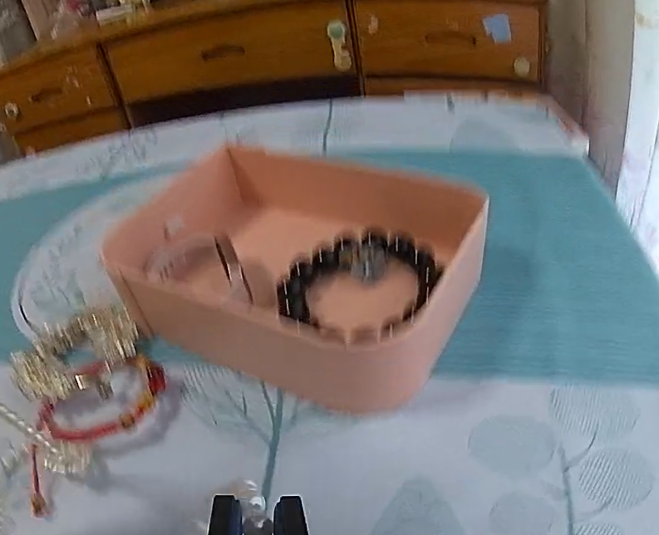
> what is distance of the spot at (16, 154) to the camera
112.7cm
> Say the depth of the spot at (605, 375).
21.4cm
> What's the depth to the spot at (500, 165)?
37.3cm
